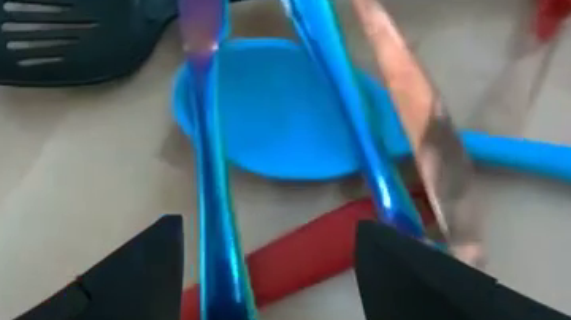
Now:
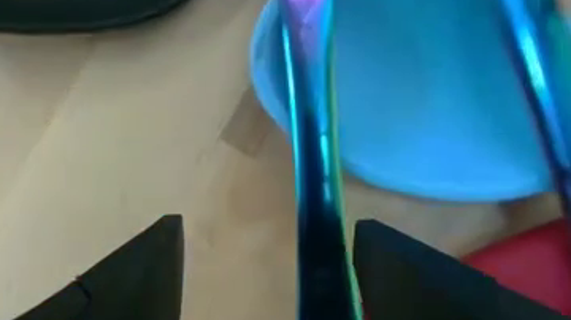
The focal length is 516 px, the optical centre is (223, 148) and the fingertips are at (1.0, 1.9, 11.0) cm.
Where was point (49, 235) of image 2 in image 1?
[40, 225]
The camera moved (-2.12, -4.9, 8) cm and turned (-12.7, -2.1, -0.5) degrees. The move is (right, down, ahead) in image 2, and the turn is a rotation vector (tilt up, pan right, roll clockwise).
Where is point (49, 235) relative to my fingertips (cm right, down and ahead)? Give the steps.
Same point in image 1: (40, 225)
Lens distortion: small
Corrected for the turn = (40, 225) rotated by (12.7, 2.1, 0.5) degrees = (62, 108)
Disparity in y = 108 - 235 = -127 px
Pixels from centre = 108 - 148 = -40 px
Depth = (focal length · move down - pixels from centre · move ahead) / disparity = (516 · (-4.9) - (-40) · 8) / (-127) = (-2528.4 - (-320)) / (-127) = -2208.4 / (-127) = 17.4 cm
Right of the camera = (x - centre x) · depth / focal length = (49 - 223) · 17.4 / 516 = -5.9 cm
Down from the camera = (y - centre y) · depth / focal length = (235 - 148) · 17.4 / 516 = 2.9 cm
Offset = (right, down, depth) - fingertips = (-5.9, 2.9, 17.4) - (1.0, 1.9, 11.0) = (-6.9, 1.0, 6.4) cm
Between the fingers? no
